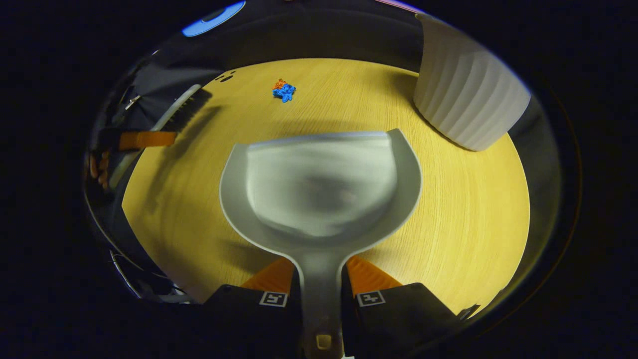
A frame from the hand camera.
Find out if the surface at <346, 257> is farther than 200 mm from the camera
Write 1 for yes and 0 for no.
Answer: 0
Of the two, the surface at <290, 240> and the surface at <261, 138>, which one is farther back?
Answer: the surface at <261, 138>
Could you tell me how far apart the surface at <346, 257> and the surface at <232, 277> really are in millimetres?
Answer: approximately 145 mm
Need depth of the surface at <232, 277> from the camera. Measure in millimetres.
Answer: approximately 139 mm
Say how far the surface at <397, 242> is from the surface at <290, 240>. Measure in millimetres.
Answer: approximately 110 mm
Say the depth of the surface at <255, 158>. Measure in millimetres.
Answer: approximately 187 mm
